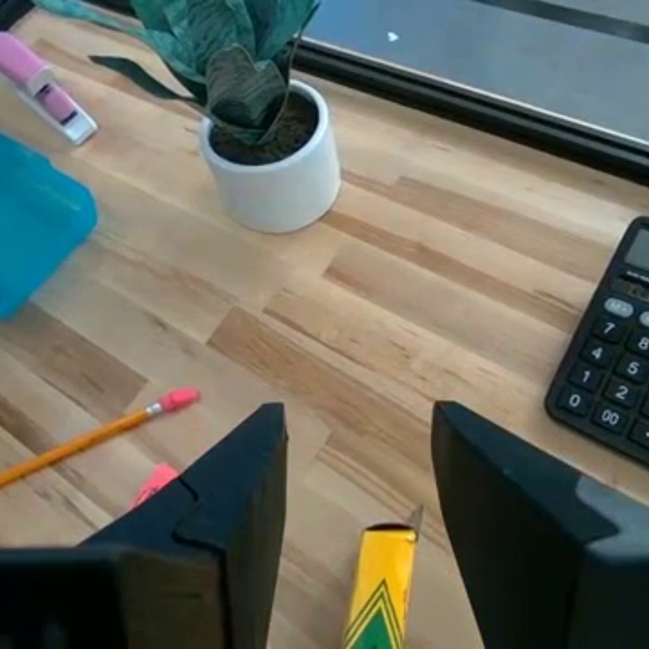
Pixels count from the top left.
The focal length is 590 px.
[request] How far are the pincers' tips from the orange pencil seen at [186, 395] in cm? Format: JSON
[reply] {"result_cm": 32.1}
